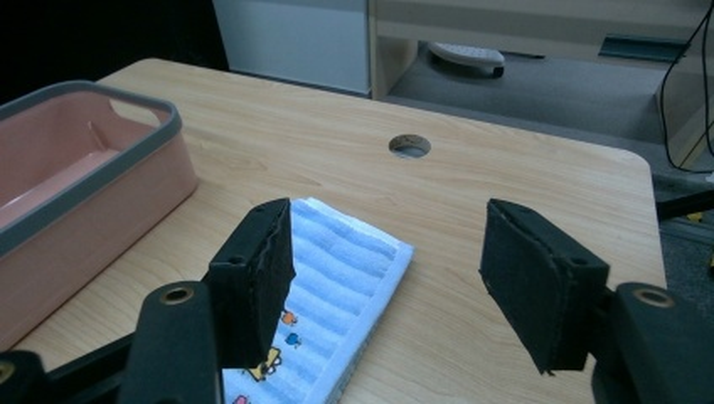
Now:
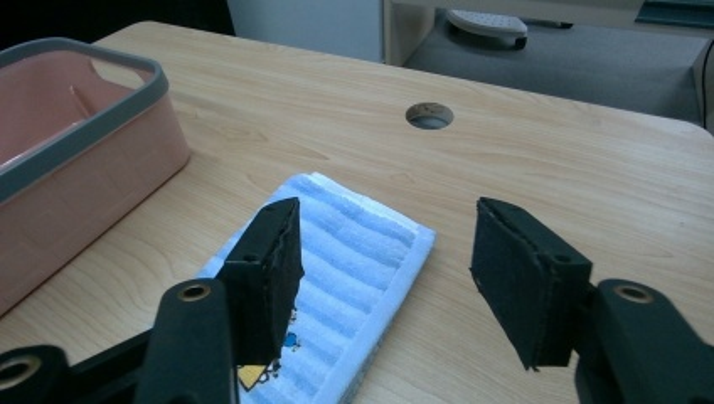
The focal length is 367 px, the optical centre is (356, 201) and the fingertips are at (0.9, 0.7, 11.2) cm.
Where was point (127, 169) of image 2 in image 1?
[144, 196]
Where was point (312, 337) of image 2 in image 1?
[311, 336]
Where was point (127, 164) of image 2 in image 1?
[145, 192]
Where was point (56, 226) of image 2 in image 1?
[85, 247]
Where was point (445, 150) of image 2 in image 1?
[423, 177]
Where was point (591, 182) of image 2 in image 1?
[547, 203]
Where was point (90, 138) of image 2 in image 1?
[116, 172]
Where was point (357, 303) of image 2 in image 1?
[348, 307]
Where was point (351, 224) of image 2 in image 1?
[342, 242]
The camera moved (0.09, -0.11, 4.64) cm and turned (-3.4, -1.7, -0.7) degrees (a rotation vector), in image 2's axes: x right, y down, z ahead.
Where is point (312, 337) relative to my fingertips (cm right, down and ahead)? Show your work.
Match in image 1: (311, 336)
Lens distortion: small
With the camera's turn undone = (311, 336) rotated by (3.4, 1.7, 0.7) degrees = (321, 311)
Disparity in y = 311 - 337 = -26 px
Pixels from centre = 311 - 201 = 110 px
Depth = (focal length * move down - pixels from centre * move ahead) / disparity = (367 * (-0.11) - 110 * 4.64) / (-26) = (-40.37 - 510.4) / (-26) = -550.77 / (-26) = 21.2 cm
Right of the camera = (x - centre x) * depth / focal length = (312 - 356) * 21.2 / 367 = -2.5 cm
Down from the camera = (y - centre y) * depth / focal length = (337 - 201) * 21.2 / 367 = 7.9 cm
Offset = (right, down, depth) - fingertips = (-2.5, 7.9, 21.2) - (0.9, 0.7, 11.2) = (-3.4, 7.2, 10.0) cm
Between the fingers? no
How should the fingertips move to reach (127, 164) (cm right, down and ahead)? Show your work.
Match in image 1: (145, 192)
Lens distortion: small
With the camera's turn undone = (145, 192) rotated by (3.4, 1.7, 0.7) degrees = (159, 168)
Disparity in x = 159 - 127 = 32 px
Pixels from centre = 159 - 356 = -197 px
Depth = (focal length * move right - pixels from centre * move ahead) / disparity = (367 * 0.09 - (-197) * 4.64) / 32 = (33.03 - (-914.08)) / 32 = 947.11 / 32 = 29.6 cm
Right of the camera = (x - centre x) * depth / focal length = (127 - 356) * 29.6 / 367 = -18.5 cm
Down from the camera = (y - centre y) * depth / focal length = (164 - 201) * 29.6 / 367 = -3.0 cm
Offset = (right, down, depth) - fingertips = (-18.5, -3.0, 29.6) - (0.9, 0.7, 11.2) = (-19.4, -3.7, 18.4) cm
Between the fingers? no
